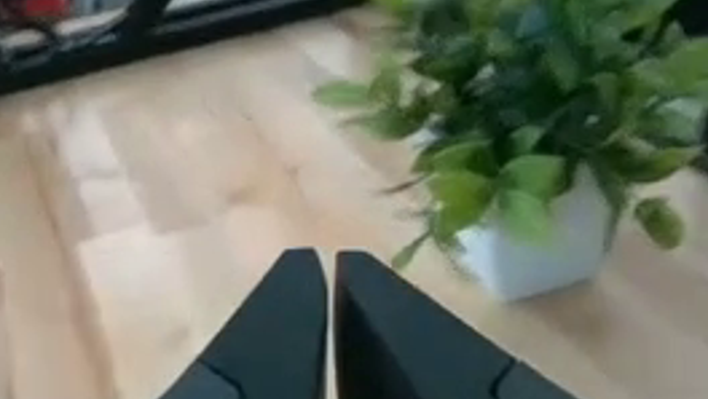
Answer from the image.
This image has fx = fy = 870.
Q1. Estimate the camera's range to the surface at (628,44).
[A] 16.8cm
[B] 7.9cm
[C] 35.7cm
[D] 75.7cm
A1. [C] 35.7cm

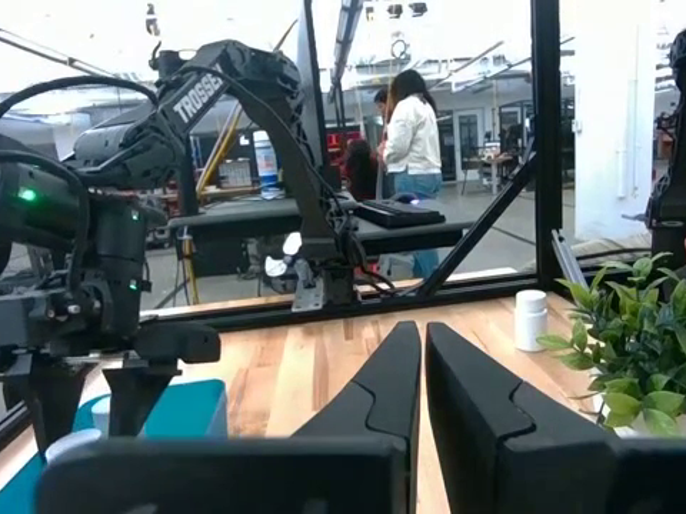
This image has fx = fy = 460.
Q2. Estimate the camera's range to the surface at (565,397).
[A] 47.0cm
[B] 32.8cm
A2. [A] 47.0cm

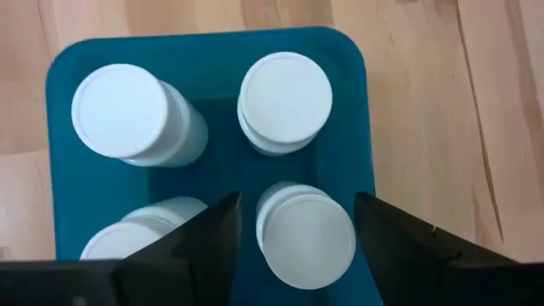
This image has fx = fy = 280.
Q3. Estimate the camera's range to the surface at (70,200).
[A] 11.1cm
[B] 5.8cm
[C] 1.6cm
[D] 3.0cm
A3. [A] 11.1cm

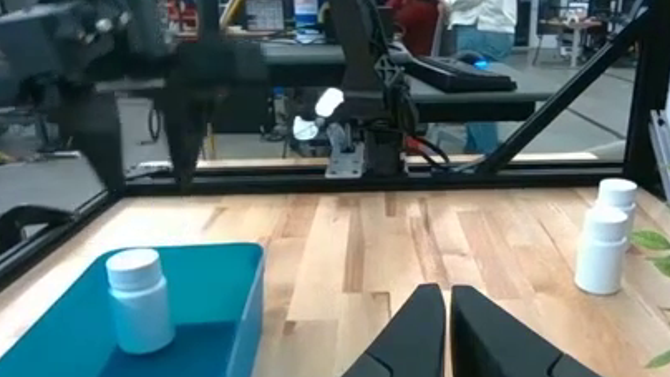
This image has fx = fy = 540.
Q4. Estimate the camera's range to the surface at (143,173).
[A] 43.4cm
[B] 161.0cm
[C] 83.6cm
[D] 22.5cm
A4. [C] 83.6cm

